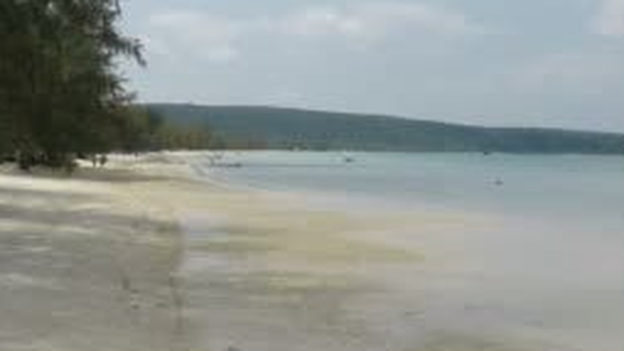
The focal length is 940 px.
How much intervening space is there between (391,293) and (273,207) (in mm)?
26339

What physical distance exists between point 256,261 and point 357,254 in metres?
3.37

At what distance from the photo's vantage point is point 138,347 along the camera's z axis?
397 inches

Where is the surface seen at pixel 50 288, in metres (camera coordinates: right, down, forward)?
(-3.89, 1.68, 13.80)

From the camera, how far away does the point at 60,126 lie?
100 ft

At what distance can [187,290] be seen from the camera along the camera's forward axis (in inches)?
600

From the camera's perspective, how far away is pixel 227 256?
2094 cm

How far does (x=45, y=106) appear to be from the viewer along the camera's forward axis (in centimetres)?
2894

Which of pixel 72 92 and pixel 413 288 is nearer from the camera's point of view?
pixel 413 288

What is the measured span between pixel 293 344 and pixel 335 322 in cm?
180

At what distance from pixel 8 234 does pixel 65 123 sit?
31.1 feet

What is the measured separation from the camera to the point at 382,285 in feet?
55.7

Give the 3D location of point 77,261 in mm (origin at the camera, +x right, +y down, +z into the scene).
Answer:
(-4415, 1618, 17491)

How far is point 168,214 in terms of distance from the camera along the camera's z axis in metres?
34.3

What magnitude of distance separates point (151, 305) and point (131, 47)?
19.9 m

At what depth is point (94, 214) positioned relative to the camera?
102 ft

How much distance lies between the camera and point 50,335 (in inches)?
404

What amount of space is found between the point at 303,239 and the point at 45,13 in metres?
10.5

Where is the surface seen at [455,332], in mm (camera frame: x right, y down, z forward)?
(1908, 2102, 12667)
